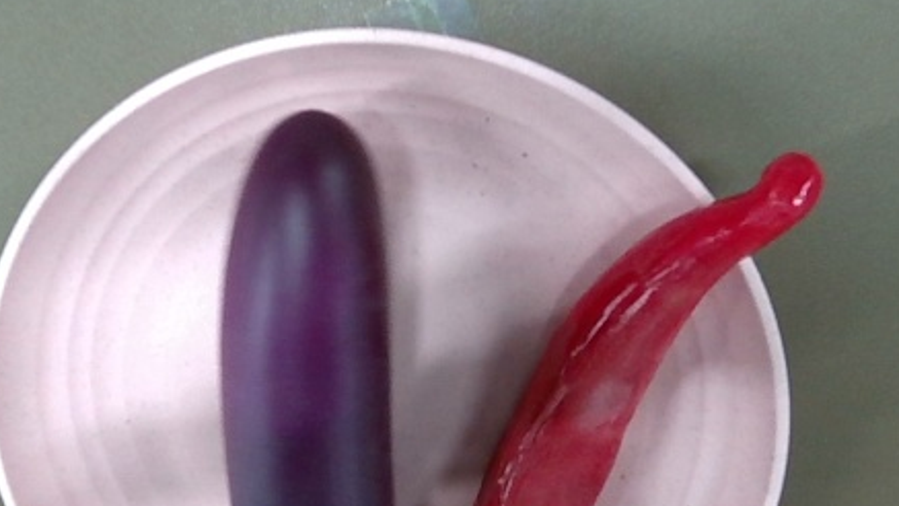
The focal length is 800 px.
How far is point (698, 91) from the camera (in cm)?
18.8
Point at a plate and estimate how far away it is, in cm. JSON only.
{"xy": [519, 179], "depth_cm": 19.1}
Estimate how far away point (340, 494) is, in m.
0.177
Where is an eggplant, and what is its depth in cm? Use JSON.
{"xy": [305, 319], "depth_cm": 16.8}
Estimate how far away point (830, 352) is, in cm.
20.3
